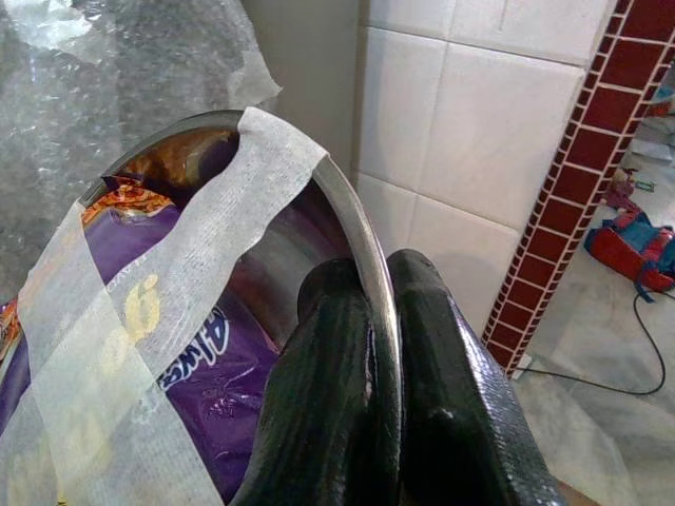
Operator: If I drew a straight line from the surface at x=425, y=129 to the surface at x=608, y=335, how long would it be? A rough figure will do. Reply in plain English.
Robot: Around 80 centimeters.
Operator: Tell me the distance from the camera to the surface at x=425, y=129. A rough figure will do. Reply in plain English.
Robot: I'd say 65 centimeters.
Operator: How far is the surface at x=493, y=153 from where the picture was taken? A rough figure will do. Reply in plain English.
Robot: The camera is 61 centimeters from the surface at x=493, y=153.
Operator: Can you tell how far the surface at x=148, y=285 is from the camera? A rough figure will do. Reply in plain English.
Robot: I'd estimate 11 centimeters.
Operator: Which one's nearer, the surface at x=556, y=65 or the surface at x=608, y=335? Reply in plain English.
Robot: I'd say the surface at x=556, y=65.
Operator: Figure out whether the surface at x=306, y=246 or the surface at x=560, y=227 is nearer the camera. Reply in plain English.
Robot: I'd say the surface at x=306, y=246.
